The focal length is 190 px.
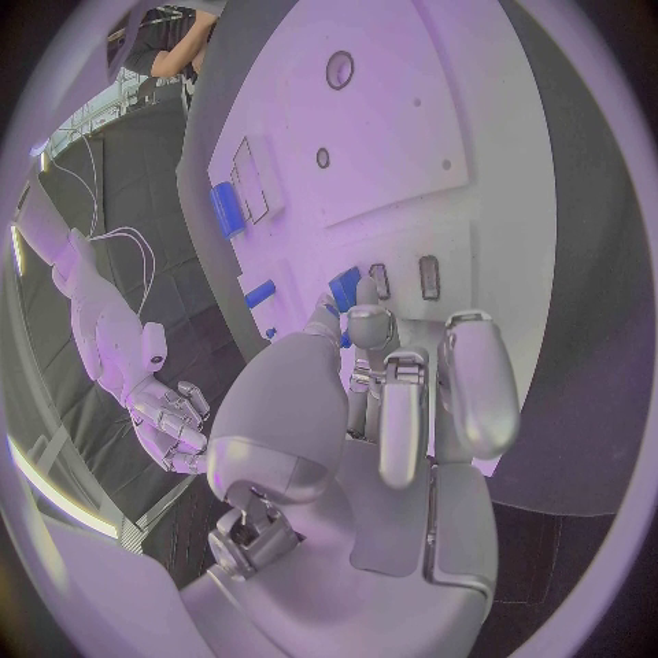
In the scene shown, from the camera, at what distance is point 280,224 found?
0.182 meters

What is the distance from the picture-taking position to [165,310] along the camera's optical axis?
0.737 meters

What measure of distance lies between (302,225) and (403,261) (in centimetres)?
9.9

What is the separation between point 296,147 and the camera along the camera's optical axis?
122 mm

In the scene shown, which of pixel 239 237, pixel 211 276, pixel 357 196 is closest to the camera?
pixel 357 196

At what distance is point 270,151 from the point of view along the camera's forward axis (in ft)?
0.462

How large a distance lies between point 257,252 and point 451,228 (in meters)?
0.236

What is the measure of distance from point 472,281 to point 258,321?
12.17 inches

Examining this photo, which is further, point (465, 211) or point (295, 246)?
point (295, 246)

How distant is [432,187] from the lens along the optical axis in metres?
0.079

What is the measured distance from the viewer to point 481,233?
77 mm

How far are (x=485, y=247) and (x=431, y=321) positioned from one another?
5.7cm

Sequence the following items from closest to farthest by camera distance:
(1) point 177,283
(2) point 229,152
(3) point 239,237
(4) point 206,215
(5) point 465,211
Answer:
(5) point 465,211 → (2) point 229,152 → (3) point 239,237 → (4) point 206,215 → (1) point 177,283

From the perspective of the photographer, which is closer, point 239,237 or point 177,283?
point 239,237

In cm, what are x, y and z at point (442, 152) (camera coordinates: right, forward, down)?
(5.6, 6.7, -7.2)

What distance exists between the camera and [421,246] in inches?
3.90

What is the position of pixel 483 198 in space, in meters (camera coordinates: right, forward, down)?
(0.080, 0.068, -0.056)

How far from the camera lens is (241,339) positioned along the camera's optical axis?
54.1cm

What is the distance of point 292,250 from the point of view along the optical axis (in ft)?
0.617

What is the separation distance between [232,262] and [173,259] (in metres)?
0.785

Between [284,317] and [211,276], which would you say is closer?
[284,317]

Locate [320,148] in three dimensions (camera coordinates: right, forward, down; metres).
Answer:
(-0.008, 0.109, -0.105)

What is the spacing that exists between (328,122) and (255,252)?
0.183 metres
